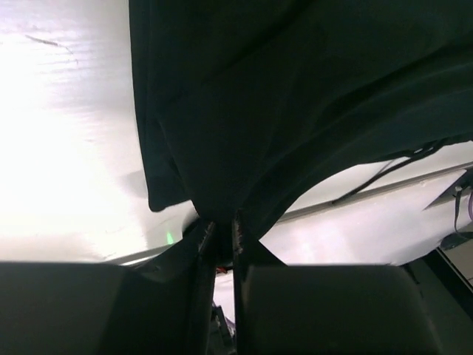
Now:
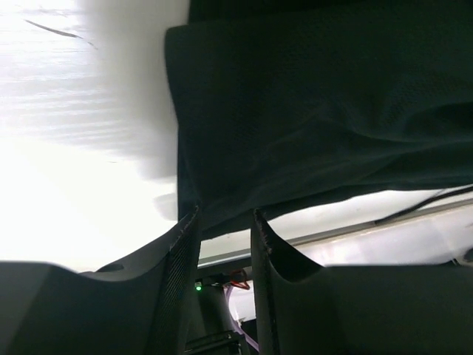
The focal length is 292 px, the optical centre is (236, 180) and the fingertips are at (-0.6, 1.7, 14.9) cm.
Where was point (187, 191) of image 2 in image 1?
[152, 169]
